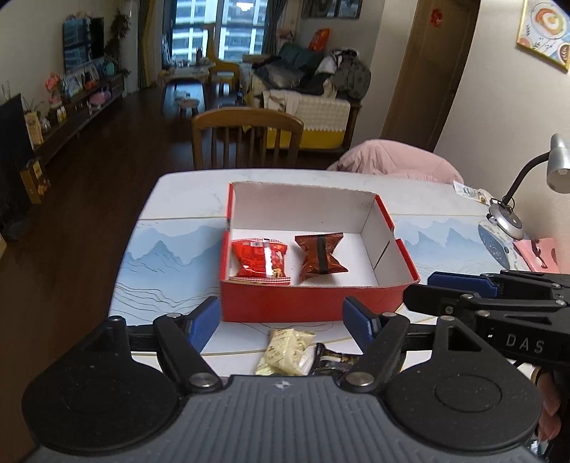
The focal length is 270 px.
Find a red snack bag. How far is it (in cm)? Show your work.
Location: (262, 258)
Edges: (237, 259), (284, 259)
Size in pixels = 284 - 237 = 47 px
True size ~ 7.6 cm
Depth = focal length * true size / size in pixels = 270 * 7.6 / 47 = 43.7 cm
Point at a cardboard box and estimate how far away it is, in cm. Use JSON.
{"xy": [274, 211], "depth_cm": 49.9}
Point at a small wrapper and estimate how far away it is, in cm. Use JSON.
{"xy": [289, 355], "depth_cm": 30.6}
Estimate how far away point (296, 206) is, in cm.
49.7
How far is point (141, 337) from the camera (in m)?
0.087
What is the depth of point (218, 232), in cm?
50.9
